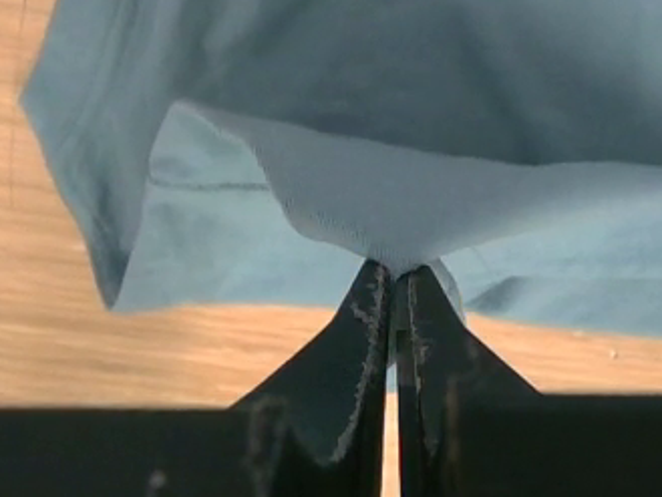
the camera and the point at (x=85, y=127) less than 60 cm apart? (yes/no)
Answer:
yes
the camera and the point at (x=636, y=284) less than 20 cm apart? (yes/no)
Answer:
no
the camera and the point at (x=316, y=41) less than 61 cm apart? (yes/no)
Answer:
yes
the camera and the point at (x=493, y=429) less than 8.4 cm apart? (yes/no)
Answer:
yes
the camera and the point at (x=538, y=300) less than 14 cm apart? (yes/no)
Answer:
no
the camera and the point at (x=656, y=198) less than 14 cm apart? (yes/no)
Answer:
no
